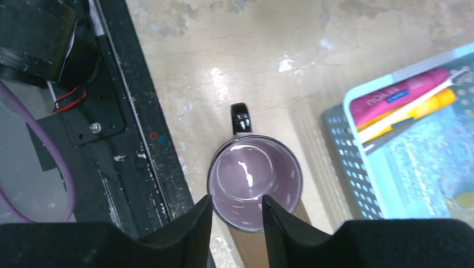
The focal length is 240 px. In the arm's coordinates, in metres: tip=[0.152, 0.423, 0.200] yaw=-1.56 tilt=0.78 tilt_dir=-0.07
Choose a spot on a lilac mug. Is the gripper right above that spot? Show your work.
Lilac mug: at (255, 170)
Where the gripper would land: (228, 172)
Offset right in the picture ≈ 0.034 m
Offset up in the picture ≈ 0.003 m
Picture right, in the arm's axes = (cos(yaw), sin(yaw)) = (cos(-1.56), sin(-1.56)) = (0.011, -1.000)
Picture up, in the arm's axes = (-sin(yaw), cos(yaw)) = (1.000, 0.011)
Move = offset right · picture right + offset up · picture up = 0.034 · (0.011, -1.000) + 0.003 · (1.000, 0.011) = (0.003, -0.034) m
Goal = tip + move = (0.152, 0.423) + (0.003, -0.034) = (0.155, 0.389) m
Distance to move = √(0.003² + (-0.034)²) = 0.034 m
Lined up (within 0.02 m)? 0.034 ≥ 0.02, so no
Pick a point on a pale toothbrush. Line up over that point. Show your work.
Pale toothbrush: at (458, 78)
Where the gripper would land: (228, 172)
Offset right in the picture ≈ 0.289 m
Offset up in the picture ≈ 0.116 m
Picture right, in the arm's axes = (cos(yaw), sin(yaw)) = (cos(-1.56), sin(-1.56)) = (0.011, -1.000)
Picture up, in the arm's axes = (-sin(yaw), cos(yaw)) = (1.000, 0.011)
Move = offset right · picture right + offset up · picture up = 0.289 · (0.011, -1.000) + 0.116 · (1.000, 0.011) = (0.119, -0.288) m
Goal = tip + move = (0.152, 0.423) + (0.119, -0.288) = (0.271, 0.135) m
Distance to move = √(0.119² + (-0.288)²) = 0.312 m
Already lined up (within 0.02 m)? 0.312 ≥ 0.02, so no
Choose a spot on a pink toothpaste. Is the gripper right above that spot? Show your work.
Pink toothpaste: at (396, 95)
Where the gripper would land: (228, 172)
Offset right in the picture ≈ 0.214 m
Offset up in the picture ≈ 0.096 m
Picture right, in the arm's axes = (cos(yaw), sin(yaw)) = (cos(-1.56), sin(-1.56)) = (0.011, -1.000)
Picture up, in the arm's axes = (-sin(yaw), cos(yaw)) = (1.000, 0.011)
Move = offset right · picture right + offset up · picture up = 0.214 · (0.011, -1.000) + 0.096 · (1.000, 0.011) = (0.098, -0.213) m
Goal = tip + move = (0.152, 0.423) + (0.098, -0.213) = (0.250, 0.210) m
Distance to move = √(0.098² + (-0.213)²) = 0.234 m
Lined up (within 0.02 m)? 0.234 ≥ 0.02, so no
